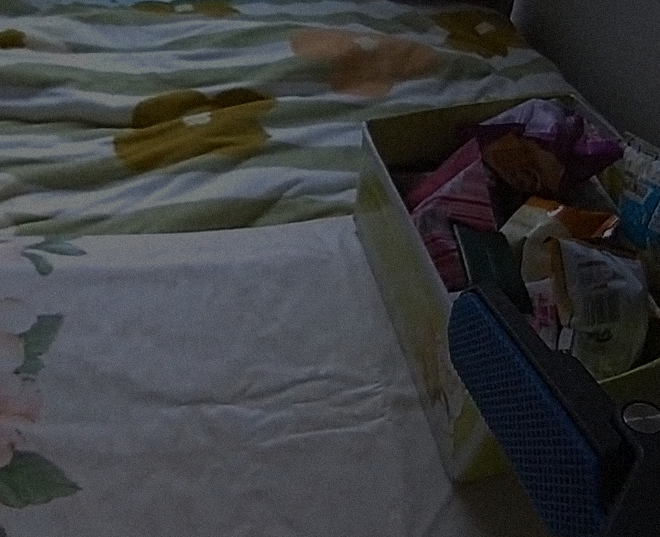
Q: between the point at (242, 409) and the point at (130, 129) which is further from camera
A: point at (130, 129)
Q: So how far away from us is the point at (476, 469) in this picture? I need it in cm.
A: 43.3
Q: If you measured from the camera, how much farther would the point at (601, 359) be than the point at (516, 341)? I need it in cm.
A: 30.4
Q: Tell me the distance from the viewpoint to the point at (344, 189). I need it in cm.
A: 95.1
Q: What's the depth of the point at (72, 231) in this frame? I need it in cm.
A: 82.8
